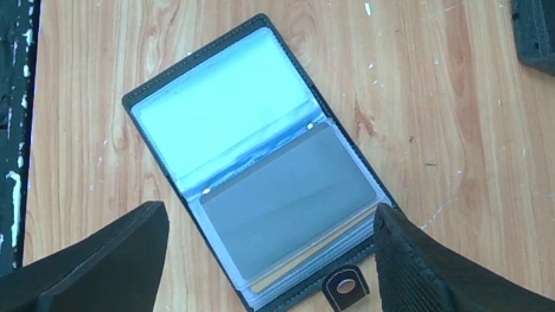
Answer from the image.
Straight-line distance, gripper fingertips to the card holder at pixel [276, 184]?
About 13.5 centimeters
